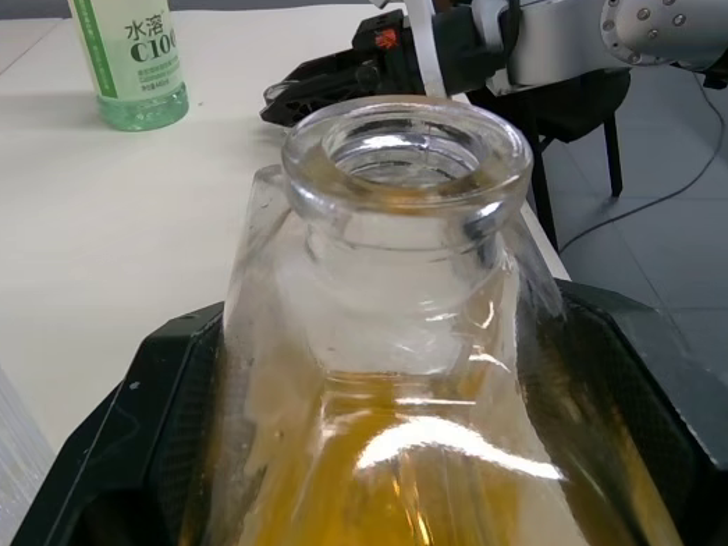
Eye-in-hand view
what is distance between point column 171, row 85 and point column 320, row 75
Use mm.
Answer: 115 millimetres
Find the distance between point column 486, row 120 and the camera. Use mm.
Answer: 91 millimetres
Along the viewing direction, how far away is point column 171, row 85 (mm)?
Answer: 372 millimetres
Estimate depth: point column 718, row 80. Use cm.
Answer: 30.6 centimetres
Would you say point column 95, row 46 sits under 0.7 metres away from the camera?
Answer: yes
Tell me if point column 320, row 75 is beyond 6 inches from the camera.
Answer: yes
